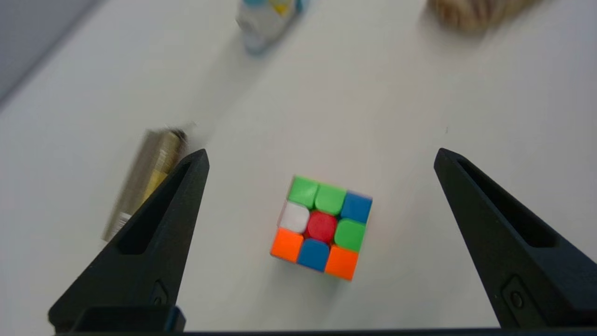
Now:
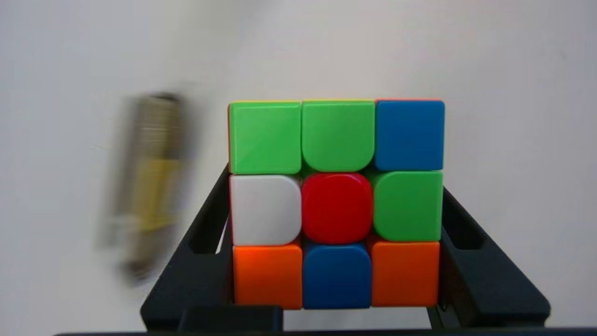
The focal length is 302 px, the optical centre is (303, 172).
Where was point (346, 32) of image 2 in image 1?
[303, 104]
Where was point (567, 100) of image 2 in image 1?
hidden
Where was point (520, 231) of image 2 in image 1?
[419, 251]
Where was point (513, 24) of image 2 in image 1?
[413, 108]
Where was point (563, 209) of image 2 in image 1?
[448, 236]
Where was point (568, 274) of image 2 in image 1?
[453, 285]
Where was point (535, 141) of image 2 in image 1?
[429, 186]
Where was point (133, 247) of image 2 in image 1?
hidden
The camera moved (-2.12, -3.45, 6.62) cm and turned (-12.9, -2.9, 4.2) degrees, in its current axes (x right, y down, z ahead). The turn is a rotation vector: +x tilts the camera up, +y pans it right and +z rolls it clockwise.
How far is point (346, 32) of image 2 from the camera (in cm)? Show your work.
Same point in image 1: (303, 104)
Lens distortion: small
Corrected for the turn = (303, 104) rotated by (12.9, 2.9, -4.2) degrees = (311, 27)
Parallax in x = 311 - 346 = -35 px
Pixels from centre = 311 - 303 = 8 px
Depth = (focal length · move right - pixels from centre · move ahead) / parallax = (302 · (-2.12) - 8 · 6.62) / (-35) = (-640.24 - 52.96) / (-35) = -693.2 / (-35) = 19.8 cm
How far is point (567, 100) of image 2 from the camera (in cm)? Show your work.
Same point in image 1: hidden, so can't triangulate
Depth by eye ≈ 17.7 cm
